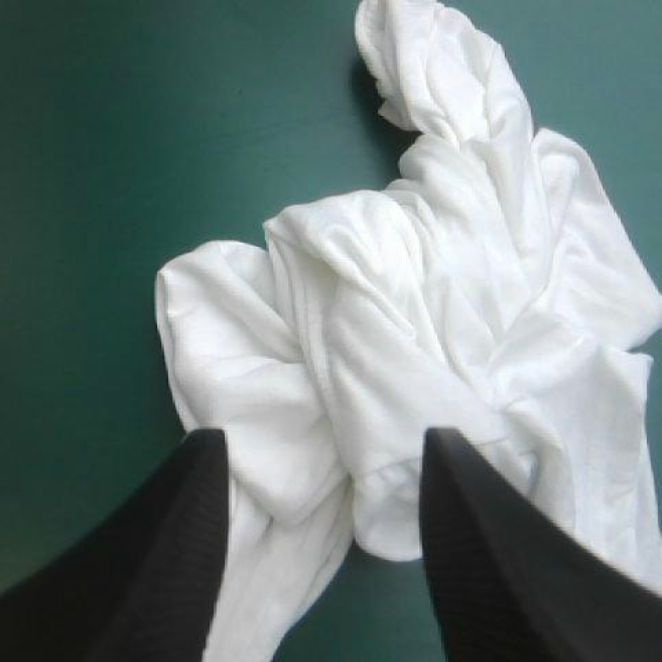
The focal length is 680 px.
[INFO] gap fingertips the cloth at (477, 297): 7 inches
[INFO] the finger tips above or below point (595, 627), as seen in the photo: above
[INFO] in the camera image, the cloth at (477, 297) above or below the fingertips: above
